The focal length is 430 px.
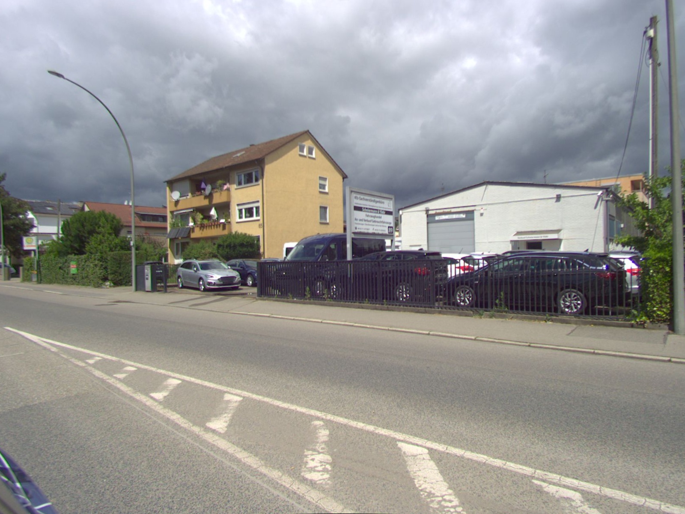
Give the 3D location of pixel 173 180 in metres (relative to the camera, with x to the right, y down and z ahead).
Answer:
(-16.18, -7.11, 41.09)

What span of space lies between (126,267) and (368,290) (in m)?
18.8

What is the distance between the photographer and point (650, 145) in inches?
369

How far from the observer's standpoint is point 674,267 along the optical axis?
26.1 ft

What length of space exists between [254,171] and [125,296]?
55.3ft

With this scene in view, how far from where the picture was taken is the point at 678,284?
7937 mm

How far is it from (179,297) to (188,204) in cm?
2375

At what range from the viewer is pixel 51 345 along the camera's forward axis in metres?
7.73

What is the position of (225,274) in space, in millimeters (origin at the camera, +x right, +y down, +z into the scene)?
(-5560, 813, 20359)

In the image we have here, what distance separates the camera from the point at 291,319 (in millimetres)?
11457

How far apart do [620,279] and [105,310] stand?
14.6 meters

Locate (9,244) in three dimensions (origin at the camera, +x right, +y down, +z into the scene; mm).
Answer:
(-36118, -1300, 46721)

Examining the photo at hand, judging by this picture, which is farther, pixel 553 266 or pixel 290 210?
pixel 290 210

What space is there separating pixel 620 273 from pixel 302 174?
3061cm

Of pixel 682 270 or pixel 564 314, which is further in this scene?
pixel 564 314

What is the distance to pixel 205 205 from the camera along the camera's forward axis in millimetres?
38251

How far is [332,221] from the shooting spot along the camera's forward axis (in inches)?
1570

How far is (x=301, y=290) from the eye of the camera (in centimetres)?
1441

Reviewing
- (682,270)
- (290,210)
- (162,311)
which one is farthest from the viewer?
(290,210)

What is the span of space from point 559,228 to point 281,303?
848 inches

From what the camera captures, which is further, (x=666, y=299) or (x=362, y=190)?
(x=362, y=190)

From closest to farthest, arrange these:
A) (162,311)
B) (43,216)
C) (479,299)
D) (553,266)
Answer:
(553,266), (479,299), (162,311), (43,216)

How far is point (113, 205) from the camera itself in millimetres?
66480
